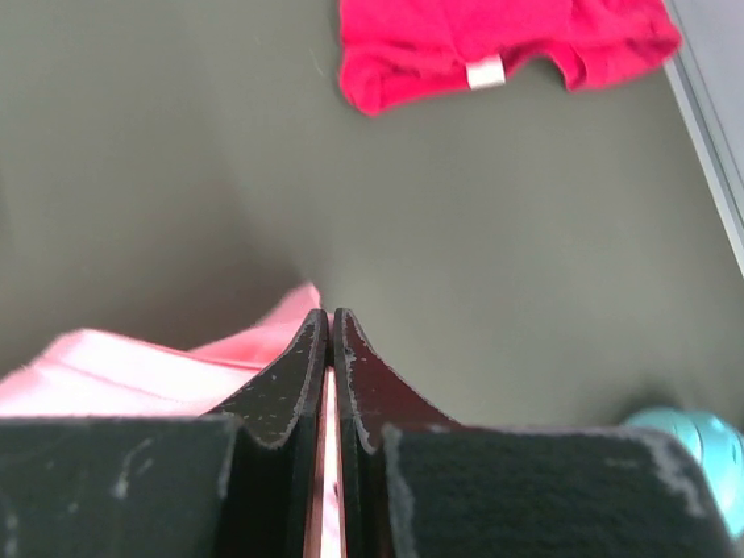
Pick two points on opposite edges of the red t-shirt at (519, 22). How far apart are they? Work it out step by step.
Real size ≈ 23.8 cm
Edges: (340, 22), (672, 22)
Size in the image = 672 - 340 = 332 px
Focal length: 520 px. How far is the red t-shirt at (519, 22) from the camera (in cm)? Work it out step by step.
Distance from the camera = focal length × real size / size in the image = 520 × 23.8 / 332 = 37.3 cm
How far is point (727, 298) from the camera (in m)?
0.376
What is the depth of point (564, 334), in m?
0.377
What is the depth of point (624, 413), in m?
0.372
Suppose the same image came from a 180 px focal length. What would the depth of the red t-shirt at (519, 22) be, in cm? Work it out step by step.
Distance from the camera = focal length × real size / size in the image = 180 × 23.8 / 332 = 12.9 cm
